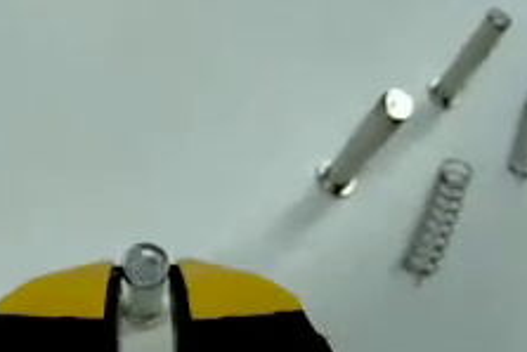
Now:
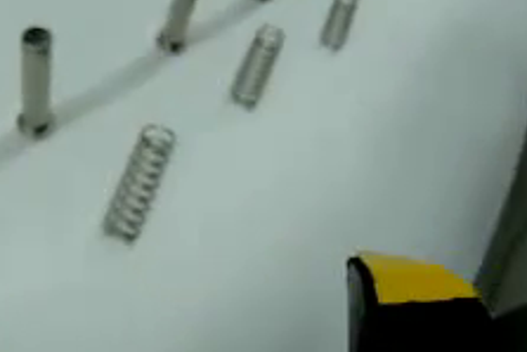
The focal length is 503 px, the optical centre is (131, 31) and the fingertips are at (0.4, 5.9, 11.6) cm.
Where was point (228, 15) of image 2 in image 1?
[404, 131]
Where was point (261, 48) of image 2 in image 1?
[445, 186]
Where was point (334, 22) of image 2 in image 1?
[526, 134]
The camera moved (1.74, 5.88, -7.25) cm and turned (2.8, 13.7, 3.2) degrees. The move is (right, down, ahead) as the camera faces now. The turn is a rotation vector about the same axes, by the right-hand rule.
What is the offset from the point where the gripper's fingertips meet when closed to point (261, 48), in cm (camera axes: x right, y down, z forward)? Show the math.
In image 1: (445, 186)
Lens distortion: too large to triangulate
Depth ≈ 26.3 cm
Right of the camera ≈ 7.0 cm
Down from the camera ≈ 0.9 cm
Offset = (right, down, depth) − fingertips = (7.0, 0.9, 26.3) − (0.4, 5.9, 11.6) = (6.6, -5.0, 14.7) cm
Would the fingertips close on that exact spot? no
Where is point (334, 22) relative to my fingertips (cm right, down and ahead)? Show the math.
In image 1: (526, 134)
Lens distortion: too large to triangulate
Depth ≈ 29.3 cm
Right of the camera ≈ 12.5 cm
Down from the camera ≈ -0.5 cm
Offset = (right, down, depth) − fingertips = (12.5, -0.5, 29.3) − (0.4, 5.9, 11.6) = (12.1, -6.4, 17.7) cm
Would the fingertips close on that exact spot? no
